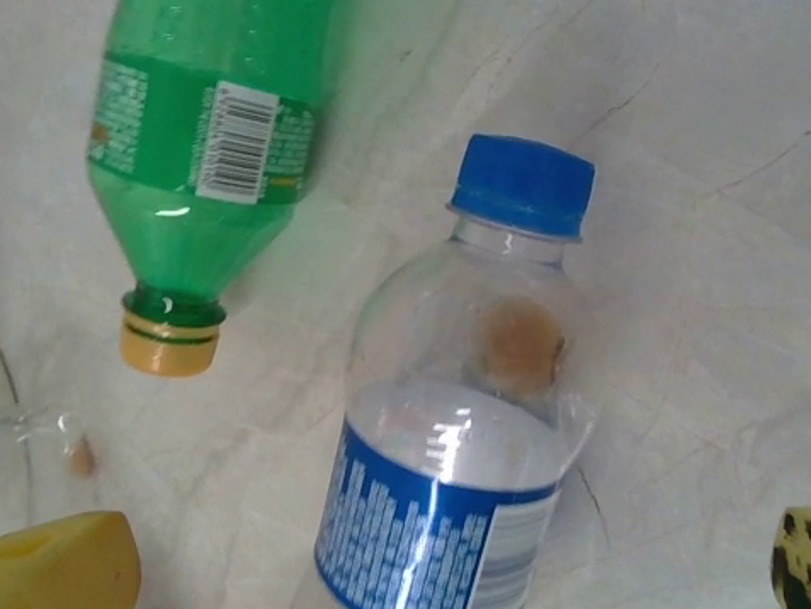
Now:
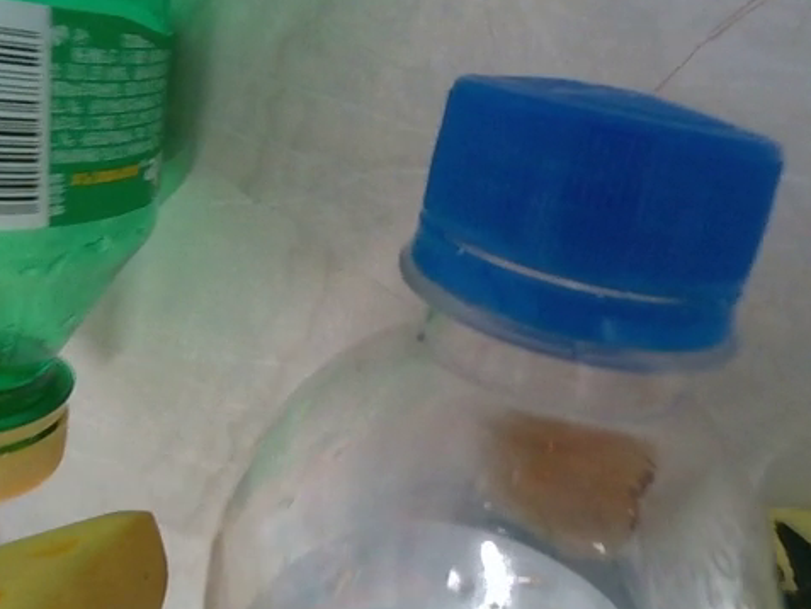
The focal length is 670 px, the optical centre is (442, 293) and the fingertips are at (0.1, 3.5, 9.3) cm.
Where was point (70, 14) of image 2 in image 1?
[286, 100]
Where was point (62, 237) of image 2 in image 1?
[259, 210]
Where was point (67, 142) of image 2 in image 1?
[272, 161]
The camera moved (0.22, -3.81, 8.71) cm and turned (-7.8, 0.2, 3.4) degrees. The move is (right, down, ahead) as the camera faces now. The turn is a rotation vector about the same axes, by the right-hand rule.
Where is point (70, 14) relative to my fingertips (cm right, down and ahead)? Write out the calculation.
Match in image 1: (286, 100)
Lens distortion: small
Corrected for the turn = (286, 100) rotated by (7.8, -0.2, -3.4) degrees = (261, 7)
Disparity in x = 261 - 70 = 191 px
Pixels from centre = 261 - 442 = -181 px
Depth = (focal length * move right - pixels from centre * move ahead) / disparity = (670 * 0.22 - (-181) * 8.71) / 191 = (147.4 - (-1576.51)) / 191 = 1723.91 / 191 = 9.0 cm
Right of the camera = (x - centre x) * depth / focal length = (70 - 442) * 9.0 / 670 = -5.0 cm
Down from the camera = (y - centre y) * depth / focal length = (14 - 293) * 9.0 / 670 = -3.7 cm
Offset = (right, down, depth) - fingertips = (-5.0, -3.7, 9.0) - (0.1, 3.5, 9.3) = (-5.1, -7.2, -0.3) cm
Between the fingers? no
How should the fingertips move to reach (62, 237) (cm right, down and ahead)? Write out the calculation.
Match in image 1: (259, 210)
Lens distortion: small
Corrected for the turn = (259, 210) rotated by (7.8, -0.2, -3.4) degrees = (244, 127)
Disparity in x = 244 - 62 = 182 px
Pixels from centre = 244 - 442 = -198 px
Depth = (focal length * move right - pixels from centre * move ahead) / disparity = (670 * 0.22 - (-198) * 8.71) / 182 = (147.4 - (-1724.58)) / 182 = 1871.98 / 182 = 10.3 cm
Right of the camera = (x - centre x) * depth / focal length = (62 - 442) * 10.3 / 670 = -5.8 cm
Down from the camera = (y - centre y) * depth / focal length = (237 - 293) * 10.3 / 670 = -0.9 cm
Offset = (right, down, depth) - fingertips = (-5.8, -0.9, 10.3) - (0.1, 3.5, 9.3) = (-5.9, -4.4, 1.0) cm
Between the fingers? no
